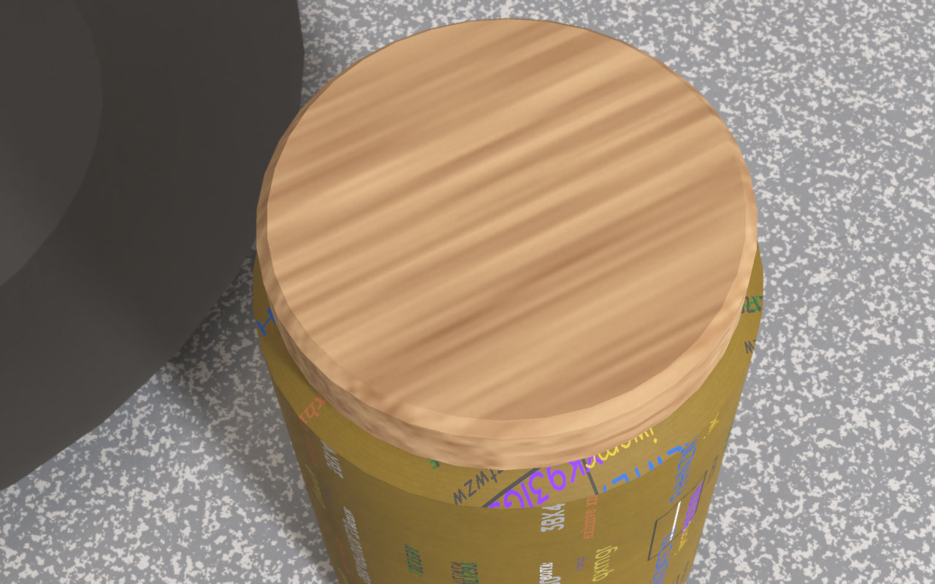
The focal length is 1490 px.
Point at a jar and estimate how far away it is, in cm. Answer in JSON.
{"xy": [508, 307], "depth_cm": 22.2}
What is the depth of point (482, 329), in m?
0.220
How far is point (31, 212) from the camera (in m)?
0.381
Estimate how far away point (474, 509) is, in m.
0.229
